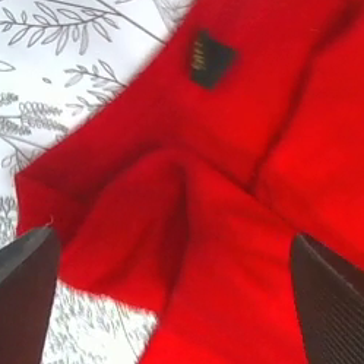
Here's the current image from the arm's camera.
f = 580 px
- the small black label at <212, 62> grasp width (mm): 14
